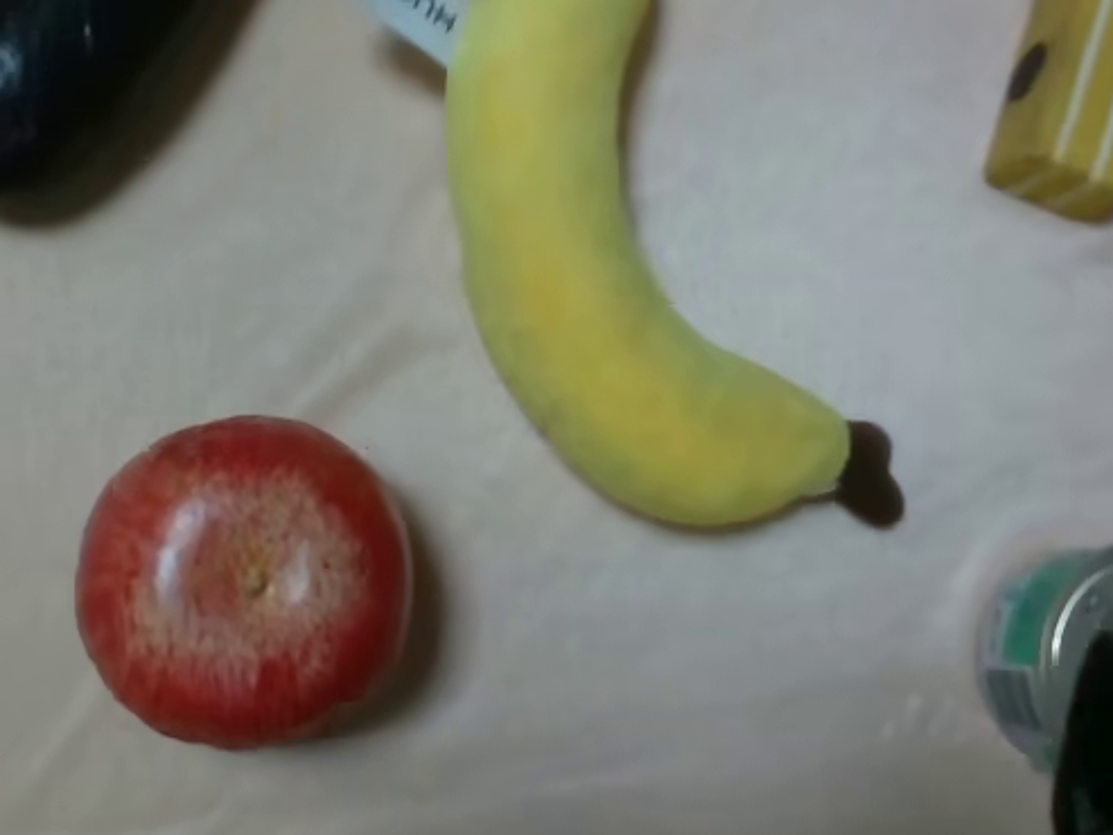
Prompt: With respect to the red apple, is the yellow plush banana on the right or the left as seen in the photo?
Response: Right

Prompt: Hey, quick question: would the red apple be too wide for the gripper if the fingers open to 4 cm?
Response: Yes

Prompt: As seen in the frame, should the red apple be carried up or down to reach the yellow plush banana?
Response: Up

